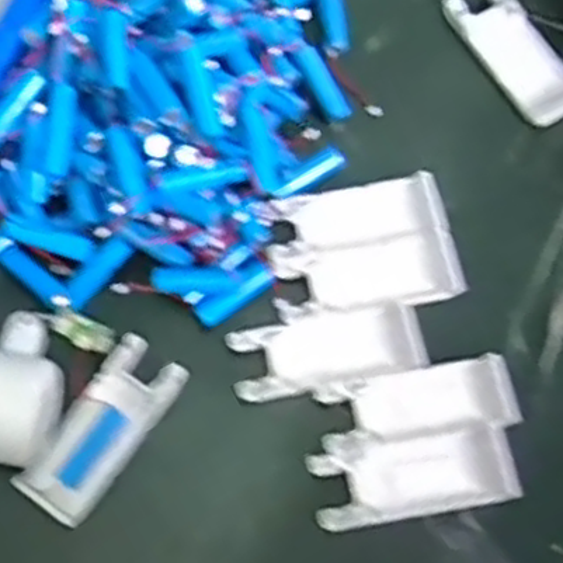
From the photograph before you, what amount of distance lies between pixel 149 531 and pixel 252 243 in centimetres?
17.3

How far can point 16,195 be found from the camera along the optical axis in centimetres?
53.3

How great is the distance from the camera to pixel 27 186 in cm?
53.0

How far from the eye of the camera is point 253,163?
0.54m

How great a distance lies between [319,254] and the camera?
0.56 meters

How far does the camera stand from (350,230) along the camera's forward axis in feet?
1.89

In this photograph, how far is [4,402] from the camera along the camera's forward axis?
0.48m

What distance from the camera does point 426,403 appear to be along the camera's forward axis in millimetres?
535

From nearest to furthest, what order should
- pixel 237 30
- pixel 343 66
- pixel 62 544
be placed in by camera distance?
pixel 62 544 < pixel 237 30 < pixel 343 66

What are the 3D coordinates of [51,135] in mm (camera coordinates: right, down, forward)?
(-128, -81, 508)

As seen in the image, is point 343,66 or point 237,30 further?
point 343,66

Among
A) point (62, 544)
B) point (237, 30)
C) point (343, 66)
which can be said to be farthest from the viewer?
point (343, 66)

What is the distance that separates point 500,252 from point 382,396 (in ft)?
0.38

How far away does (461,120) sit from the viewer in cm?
60.7

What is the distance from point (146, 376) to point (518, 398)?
0.688 ft

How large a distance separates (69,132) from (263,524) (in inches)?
9.45

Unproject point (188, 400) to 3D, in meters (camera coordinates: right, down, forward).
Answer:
(-0.052, 0.067, 0.524)

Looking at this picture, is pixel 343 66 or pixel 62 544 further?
pixel 343 66

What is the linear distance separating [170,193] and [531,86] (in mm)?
250

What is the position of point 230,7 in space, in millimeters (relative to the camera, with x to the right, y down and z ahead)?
(-29, -159, 539)

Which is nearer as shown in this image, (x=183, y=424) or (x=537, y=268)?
(x=183, y=424)

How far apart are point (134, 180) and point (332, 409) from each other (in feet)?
0.56

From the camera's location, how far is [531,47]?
0.62 m
